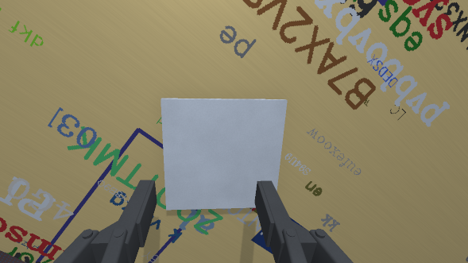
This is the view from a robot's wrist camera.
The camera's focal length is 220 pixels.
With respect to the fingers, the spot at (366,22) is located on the right.
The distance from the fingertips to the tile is 3.2 centimeters.
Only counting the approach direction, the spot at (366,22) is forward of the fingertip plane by 4.3 centimeters.
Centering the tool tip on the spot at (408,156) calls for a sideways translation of 17.0 centimeters right.
